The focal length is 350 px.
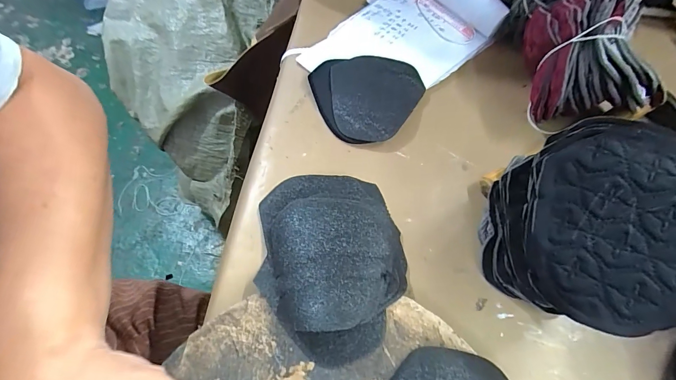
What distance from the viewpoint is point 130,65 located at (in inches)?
29.95

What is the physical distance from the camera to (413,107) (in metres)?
0.360

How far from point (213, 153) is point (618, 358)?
755 mm

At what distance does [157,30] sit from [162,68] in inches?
3.32

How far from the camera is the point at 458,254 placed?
295 mm

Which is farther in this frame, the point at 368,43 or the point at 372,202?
the point at 368,43

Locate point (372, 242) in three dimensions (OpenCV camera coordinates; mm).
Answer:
(27, 42, 278)

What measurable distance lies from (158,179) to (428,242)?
1026mm

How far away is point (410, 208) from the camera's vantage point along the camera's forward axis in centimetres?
31.8

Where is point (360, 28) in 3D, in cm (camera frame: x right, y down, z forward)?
(2.6, -18.6, 40.6)

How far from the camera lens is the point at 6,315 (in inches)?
7.20

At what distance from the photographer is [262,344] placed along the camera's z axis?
9.75 inches

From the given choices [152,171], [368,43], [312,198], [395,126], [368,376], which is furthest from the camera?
[152,171]

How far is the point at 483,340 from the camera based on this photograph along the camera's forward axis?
0.269m

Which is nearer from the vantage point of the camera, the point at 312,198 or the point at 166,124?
the point at 312,198

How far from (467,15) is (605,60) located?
0.535 ft

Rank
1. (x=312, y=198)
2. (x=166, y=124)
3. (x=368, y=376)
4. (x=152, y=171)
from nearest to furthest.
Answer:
(x=368, y=376), (x=312, y=198), (x=166, y=124), (x=152, y=171)

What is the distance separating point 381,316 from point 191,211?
939mm

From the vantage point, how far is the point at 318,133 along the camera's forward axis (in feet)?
1.149

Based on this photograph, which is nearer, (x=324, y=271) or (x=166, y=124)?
(x=324, y=271)

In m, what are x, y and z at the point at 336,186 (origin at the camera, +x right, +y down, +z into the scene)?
(-0.002, -0.003, 0.321)

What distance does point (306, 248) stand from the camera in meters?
0.272

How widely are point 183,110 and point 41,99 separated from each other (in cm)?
54.3
